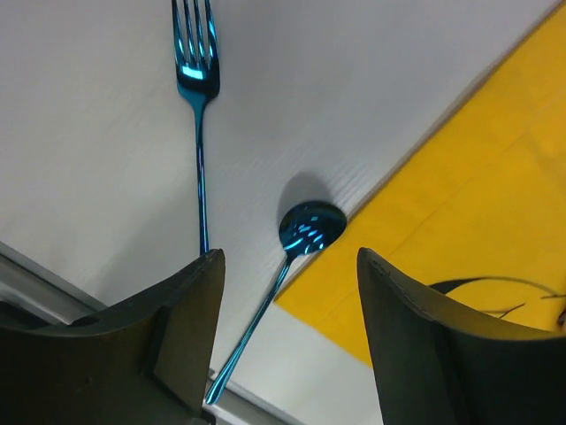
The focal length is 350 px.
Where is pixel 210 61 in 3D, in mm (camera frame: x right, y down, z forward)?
(-42, -82, 187)

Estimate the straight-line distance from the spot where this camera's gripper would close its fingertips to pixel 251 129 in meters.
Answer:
0.091

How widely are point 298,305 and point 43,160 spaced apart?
0.190 meters

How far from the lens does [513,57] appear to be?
200 millimetres

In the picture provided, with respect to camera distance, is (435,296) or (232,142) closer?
(435,296)

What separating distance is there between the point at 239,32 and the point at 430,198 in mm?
158

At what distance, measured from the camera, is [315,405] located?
1.001 feet

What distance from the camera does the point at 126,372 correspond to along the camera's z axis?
6.3 cm

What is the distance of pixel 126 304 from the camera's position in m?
0.088

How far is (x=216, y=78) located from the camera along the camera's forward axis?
190 mm

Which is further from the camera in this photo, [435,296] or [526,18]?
[526,18]

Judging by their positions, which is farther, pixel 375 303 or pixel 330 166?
pixel 330 166

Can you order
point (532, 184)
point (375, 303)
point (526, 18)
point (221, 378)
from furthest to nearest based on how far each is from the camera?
point (221, 378)
point (532, 184)
point (526, 18)
point (375, 303)

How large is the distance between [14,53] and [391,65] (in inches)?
7.99

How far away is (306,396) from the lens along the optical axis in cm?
29.9

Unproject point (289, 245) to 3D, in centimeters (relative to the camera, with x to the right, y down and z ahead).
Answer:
(0.1, 2.1, 22.2)

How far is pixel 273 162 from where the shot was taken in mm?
214

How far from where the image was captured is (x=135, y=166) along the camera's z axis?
207mm

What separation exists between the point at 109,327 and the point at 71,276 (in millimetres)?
201

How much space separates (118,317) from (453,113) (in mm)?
212

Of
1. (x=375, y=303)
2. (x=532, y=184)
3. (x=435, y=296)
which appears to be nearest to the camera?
(x=435, y=296)

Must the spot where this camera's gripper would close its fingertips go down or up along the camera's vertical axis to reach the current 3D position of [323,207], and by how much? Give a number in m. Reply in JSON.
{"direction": "up", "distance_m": 0.023}

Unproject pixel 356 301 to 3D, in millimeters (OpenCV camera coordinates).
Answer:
(52, 67, 261)

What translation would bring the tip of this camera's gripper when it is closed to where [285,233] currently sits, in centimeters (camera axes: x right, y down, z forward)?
(-0.2, -0.6, 7.2)

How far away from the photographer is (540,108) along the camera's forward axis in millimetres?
214

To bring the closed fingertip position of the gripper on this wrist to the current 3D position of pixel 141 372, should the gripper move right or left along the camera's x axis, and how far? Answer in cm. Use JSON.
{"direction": "left", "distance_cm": 3.0}

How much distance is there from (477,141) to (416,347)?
7.29 inches
